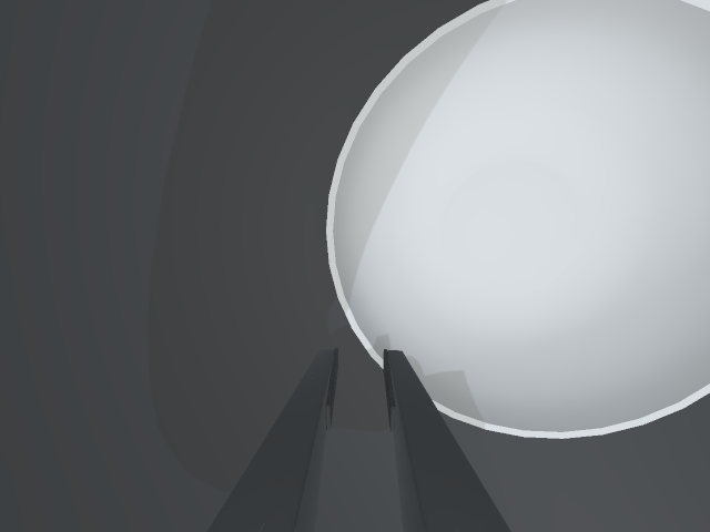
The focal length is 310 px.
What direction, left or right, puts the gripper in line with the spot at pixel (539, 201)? Should be right.
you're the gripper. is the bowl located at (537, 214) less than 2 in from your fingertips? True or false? false
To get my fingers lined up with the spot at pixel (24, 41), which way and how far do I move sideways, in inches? 8.3 in left, approximately.
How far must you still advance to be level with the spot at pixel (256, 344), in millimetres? Around 62 mm to go.
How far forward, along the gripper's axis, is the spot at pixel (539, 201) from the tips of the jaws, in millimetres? Looks like 44 mm.
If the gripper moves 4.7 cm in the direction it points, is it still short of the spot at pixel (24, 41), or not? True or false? true
